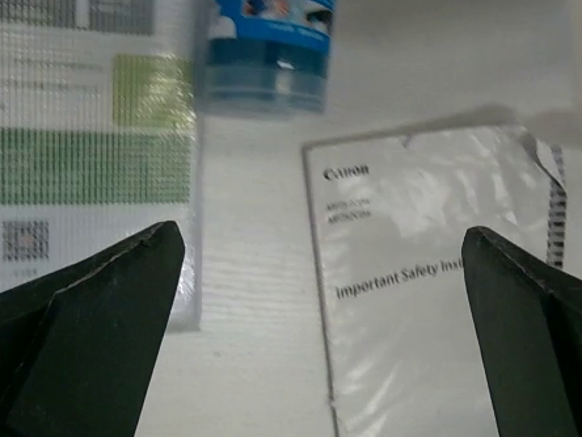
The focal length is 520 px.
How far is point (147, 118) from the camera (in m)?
0.278
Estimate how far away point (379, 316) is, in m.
0.347
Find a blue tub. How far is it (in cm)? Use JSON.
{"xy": [268, 36], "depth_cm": 24.2}
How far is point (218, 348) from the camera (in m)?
0.309
